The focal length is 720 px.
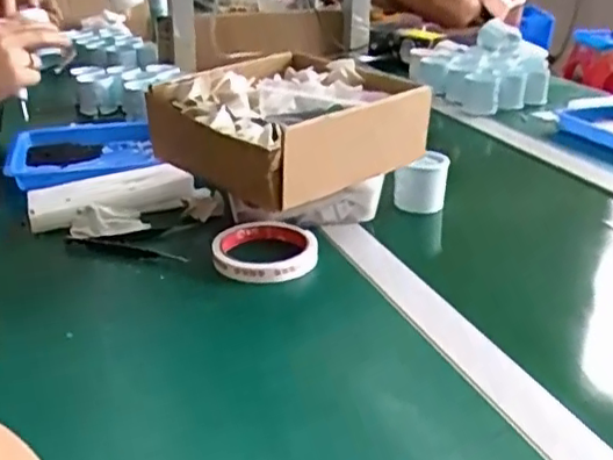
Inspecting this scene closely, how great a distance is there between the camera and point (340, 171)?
0.596 metres

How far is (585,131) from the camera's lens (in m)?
1.007

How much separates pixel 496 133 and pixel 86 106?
2.023ft

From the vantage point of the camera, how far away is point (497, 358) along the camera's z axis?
478 millimetres

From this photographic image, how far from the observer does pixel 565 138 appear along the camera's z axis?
1023 mm

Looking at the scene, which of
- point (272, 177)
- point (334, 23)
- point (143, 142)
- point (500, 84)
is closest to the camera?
point (272, 177)

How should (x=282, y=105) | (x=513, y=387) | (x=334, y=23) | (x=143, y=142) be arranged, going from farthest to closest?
(x=334, y=23), (x=143, y=142), (x=282, y=105), (x=513, y=387)

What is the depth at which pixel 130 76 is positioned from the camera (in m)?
1.019

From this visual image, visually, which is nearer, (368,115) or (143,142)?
(368,115)

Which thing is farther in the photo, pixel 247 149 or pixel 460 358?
pixel 247 149

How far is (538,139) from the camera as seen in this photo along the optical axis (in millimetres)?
1045

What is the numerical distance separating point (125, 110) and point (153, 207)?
39.5 cm

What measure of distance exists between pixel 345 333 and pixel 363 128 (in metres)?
0.177

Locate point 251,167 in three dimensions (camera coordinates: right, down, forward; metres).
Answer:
(-0.043, -0.048, 0.554)

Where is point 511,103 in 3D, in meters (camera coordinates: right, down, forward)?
(0.315, -0.194, 1.102)

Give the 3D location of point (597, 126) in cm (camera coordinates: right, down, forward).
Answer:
(41.2, -14.7, 101.7)

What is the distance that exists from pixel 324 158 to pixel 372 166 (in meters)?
0.064

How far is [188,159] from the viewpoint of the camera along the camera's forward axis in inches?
25.61

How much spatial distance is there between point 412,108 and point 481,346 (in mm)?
232

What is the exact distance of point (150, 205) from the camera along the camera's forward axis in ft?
2.343

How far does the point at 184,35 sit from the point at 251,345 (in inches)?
35.20

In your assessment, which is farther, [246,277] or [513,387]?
[246,277]

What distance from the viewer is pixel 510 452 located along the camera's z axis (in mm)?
440
